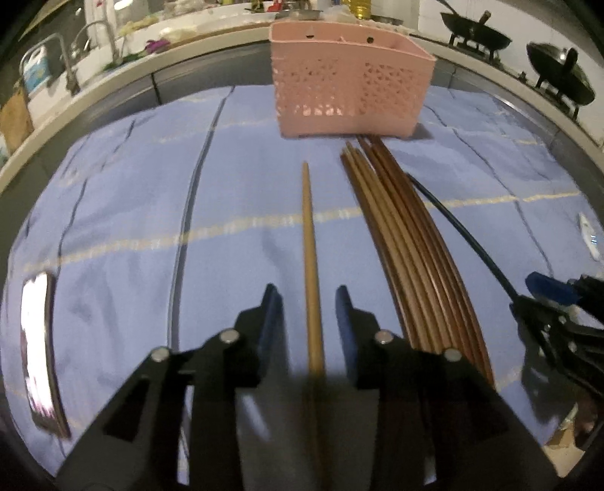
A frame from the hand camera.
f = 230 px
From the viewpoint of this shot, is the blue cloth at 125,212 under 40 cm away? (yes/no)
Yes.

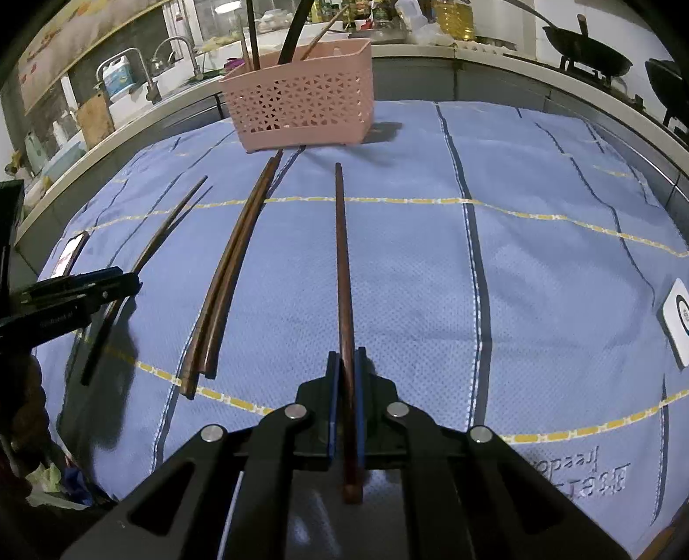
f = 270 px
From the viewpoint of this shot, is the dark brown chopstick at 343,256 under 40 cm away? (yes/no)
Yes.

